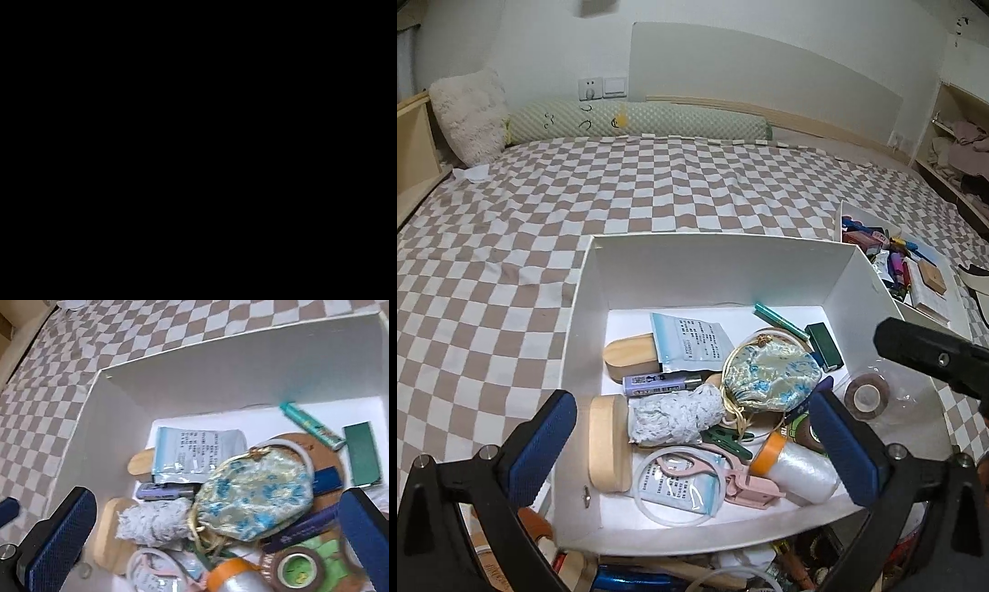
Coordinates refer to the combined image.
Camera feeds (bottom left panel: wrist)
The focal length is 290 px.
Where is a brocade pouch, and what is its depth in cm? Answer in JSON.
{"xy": [256, 498], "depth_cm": 21.1}
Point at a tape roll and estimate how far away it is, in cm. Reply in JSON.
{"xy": [299, 567], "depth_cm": 19.2}
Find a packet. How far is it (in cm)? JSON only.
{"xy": [194, 453], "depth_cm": 28.5}
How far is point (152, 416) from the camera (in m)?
0.37
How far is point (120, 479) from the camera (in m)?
0.31
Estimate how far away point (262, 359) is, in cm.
25.8
